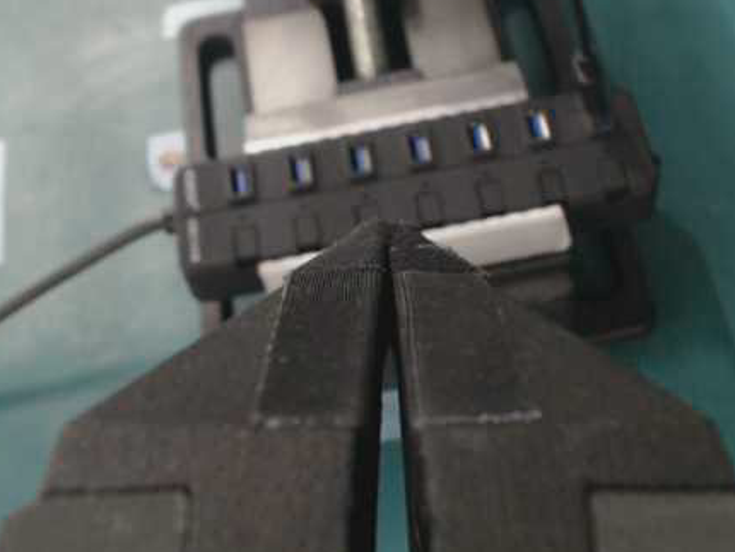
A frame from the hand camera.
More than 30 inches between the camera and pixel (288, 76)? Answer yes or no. No
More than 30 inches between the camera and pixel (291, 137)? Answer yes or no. No
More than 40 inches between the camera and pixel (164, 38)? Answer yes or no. No
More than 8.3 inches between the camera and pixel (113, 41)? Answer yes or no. Yes
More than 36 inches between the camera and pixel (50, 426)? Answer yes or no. No
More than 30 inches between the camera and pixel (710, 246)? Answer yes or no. No
